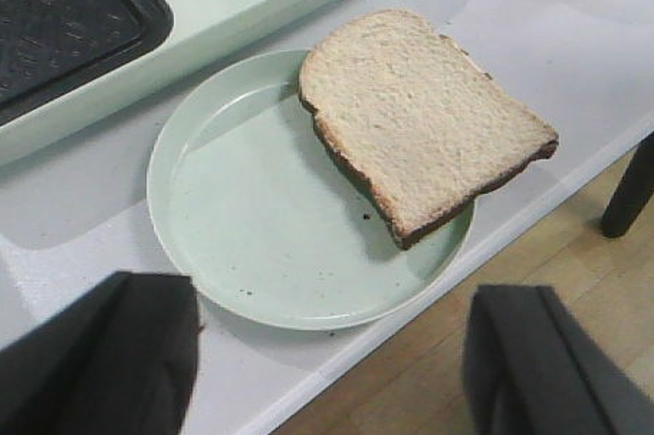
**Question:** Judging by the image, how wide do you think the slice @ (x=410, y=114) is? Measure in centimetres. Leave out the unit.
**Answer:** 10.1

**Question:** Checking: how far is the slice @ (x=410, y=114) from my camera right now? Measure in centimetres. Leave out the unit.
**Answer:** 40.5

